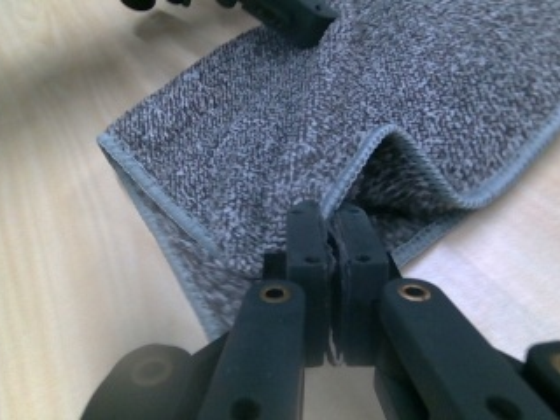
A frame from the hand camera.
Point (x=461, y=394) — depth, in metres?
0.047m.
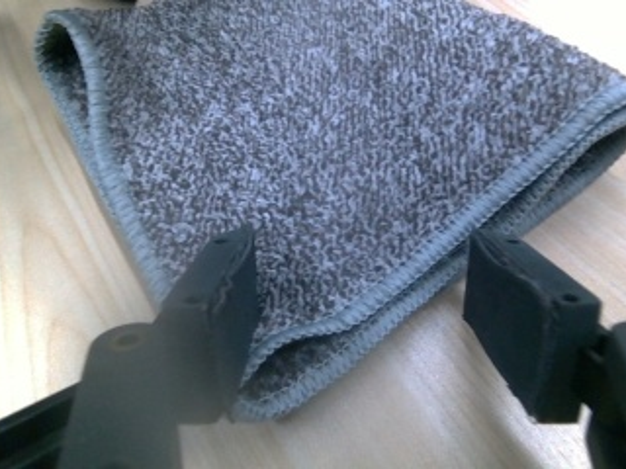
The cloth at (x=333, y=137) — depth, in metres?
0.101m.
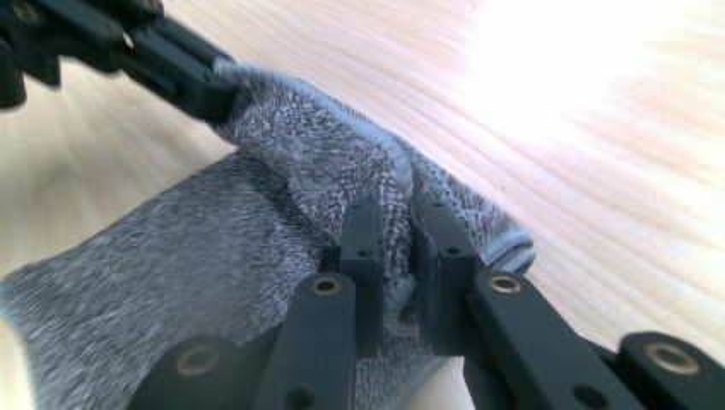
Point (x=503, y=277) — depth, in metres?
0.073m.
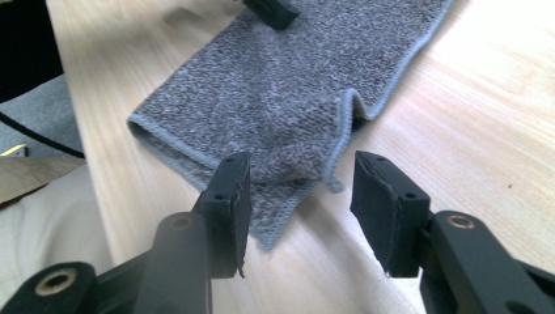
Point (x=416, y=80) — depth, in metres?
0.176m.
